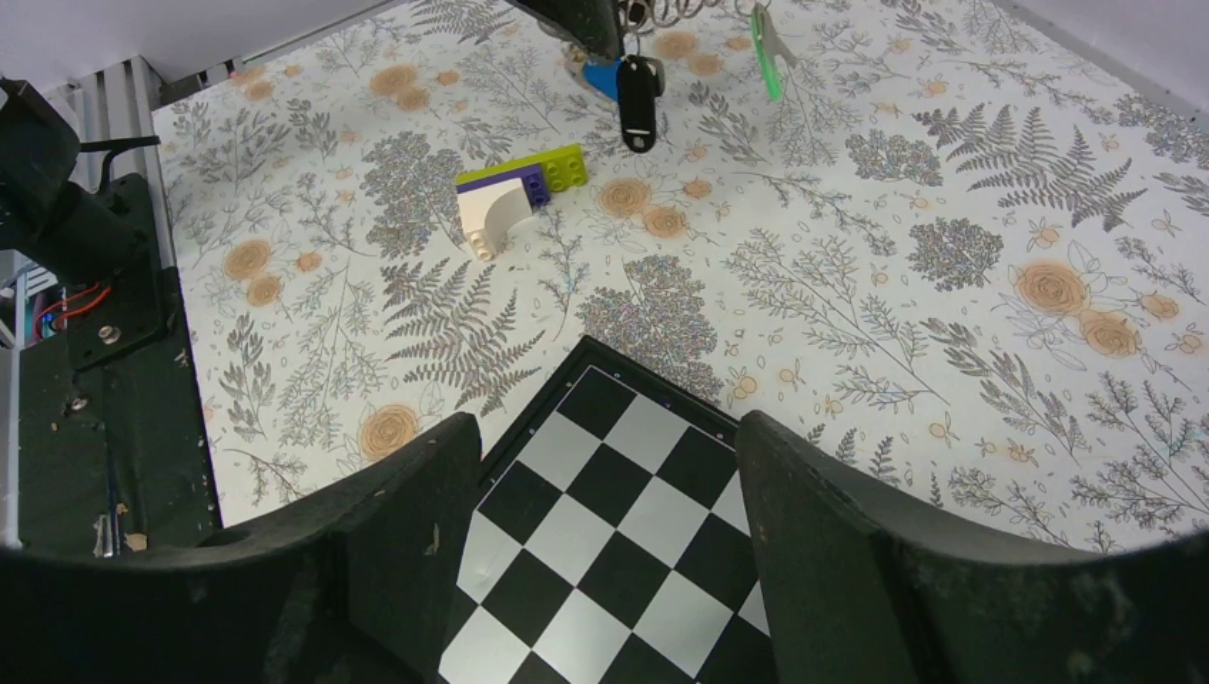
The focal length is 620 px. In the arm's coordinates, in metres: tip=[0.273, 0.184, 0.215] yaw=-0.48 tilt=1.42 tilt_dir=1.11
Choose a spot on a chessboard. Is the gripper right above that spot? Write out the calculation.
Chessboard: pixel (606, 592)
Where the gripper would land: (660, 577)
Gap right in the image ≈ -0.027 m
Gap up in the image ≈ -0.006 m
Image right, in the arm's axes = (cos(yaw), sin(yaw)) = (cos(-0.48), sin(-0.48)) = (0.887, -0.462)
Image up, in the arm's axes = (-sin(yaw), cos(yaw)) = (0.462, 0.887)
Move = gap right * image right + gap up * image up = -0.027 * (0.887, -0.462) + (-0.006) * (0.462, 0.887) = (-0.027, 0.007) m
Goal = tip + move = (0.273, 0.184) + (-0.027, 0.007) = (0.246, 0.191) m
Length of the move = sqrt((-0.027)^2 + 0.007^2) = 0.028 m
Lined up (within 0.02 m)? 0.028 >= 0.02, so no
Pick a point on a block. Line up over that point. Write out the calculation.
Block: pixel (492, 205)
Where the gripper would land: (660, 577)
Gap right in the image ≈ -0.108 m
Gap up in the image ≈ 0.251 m
Image right, in the arm's axes = (cos(yaw), sin(yaw)) = (cos(-0.48), sin(-0.48)) = (0.887, -0.462)
Image up, in the arm's axes = (-sin(yaw), cos(yaw)) = (0.462, 0.887)
Move = gap right * image right + gap up * image up = -0.108 * (0.887, -0.462) + 0.251 * (0.462, 0.887) = (0.020, 0.273) m
Goal = tip + move = (0.273, 0.184) + (0.020, 0.273) = (0.293, 0.457) m
Length of the move = sqrt(0.020^2 + 0.273^2) = 0.274 m
Lined up before moving (within 0.02 m)? 0.274 >= 0.02, so no
